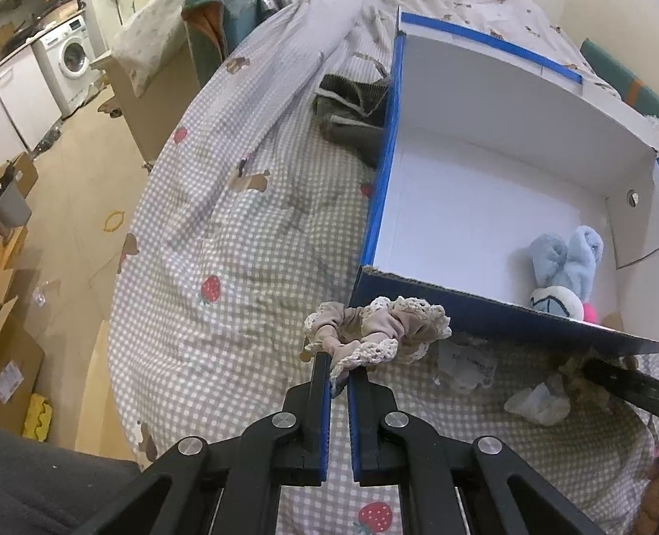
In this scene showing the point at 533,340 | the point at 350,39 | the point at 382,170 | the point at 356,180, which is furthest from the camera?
the point at 350,39

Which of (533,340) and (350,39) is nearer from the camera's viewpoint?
(533,340)

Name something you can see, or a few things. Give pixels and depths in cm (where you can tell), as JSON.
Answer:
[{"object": "beige lace-edged fabric scrunchie", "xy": [379, 331]}, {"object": "blue-rimmed white cardboard box", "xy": [512, 108], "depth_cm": 23.8}]

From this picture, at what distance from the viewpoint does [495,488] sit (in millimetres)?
46

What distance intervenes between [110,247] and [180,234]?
864mm

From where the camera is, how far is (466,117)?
274 millimetres

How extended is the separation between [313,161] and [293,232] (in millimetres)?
103

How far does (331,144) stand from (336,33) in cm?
37.2

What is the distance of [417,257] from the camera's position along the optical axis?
0.266 metres

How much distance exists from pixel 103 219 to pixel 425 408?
4.084 ft

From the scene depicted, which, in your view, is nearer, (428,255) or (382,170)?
(382,170)

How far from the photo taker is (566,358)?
0.222 m

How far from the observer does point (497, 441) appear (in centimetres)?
6.1

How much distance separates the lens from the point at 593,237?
20.0cm

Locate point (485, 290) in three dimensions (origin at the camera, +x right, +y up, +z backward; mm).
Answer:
(143, -20, -252)

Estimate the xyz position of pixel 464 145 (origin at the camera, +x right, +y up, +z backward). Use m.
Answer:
(0.155, 0.143, -0.307)

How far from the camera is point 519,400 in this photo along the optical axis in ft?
0.577

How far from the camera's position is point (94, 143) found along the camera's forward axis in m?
1.249
